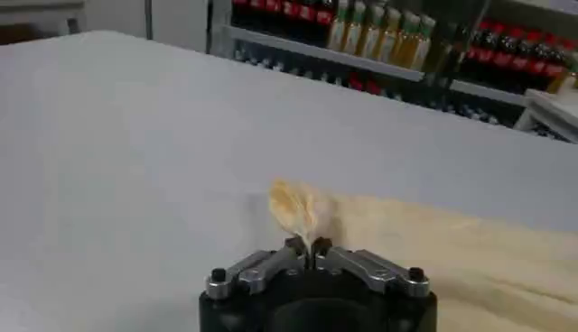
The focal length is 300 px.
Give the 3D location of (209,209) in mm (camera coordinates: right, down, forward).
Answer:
(-66, 33, 248)

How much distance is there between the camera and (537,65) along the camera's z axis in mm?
1227

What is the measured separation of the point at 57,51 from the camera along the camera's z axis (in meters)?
0.460

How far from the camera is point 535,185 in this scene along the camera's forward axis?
416mm

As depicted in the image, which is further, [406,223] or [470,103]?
[470,103]

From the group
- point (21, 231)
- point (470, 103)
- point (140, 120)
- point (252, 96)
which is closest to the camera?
point (21, 231)

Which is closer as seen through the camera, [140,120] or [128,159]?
[128,159]

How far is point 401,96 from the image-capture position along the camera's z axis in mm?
1466

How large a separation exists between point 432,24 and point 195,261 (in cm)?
137.0

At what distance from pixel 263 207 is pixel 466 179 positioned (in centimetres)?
28.3

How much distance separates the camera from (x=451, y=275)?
0.760ft

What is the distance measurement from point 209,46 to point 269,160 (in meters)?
1.094

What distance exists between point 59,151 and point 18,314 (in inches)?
6.36

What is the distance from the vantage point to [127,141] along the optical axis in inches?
11.95

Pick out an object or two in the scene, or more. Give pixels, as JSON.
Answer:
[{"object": "fabric", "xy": [298, 210]}]

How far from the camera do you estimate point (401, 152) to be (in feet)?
1.358

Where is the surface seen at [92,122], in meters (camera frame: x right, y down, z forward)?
(-0.213, -0.052, 0.319)

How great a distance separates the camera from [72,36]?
1.744 feet
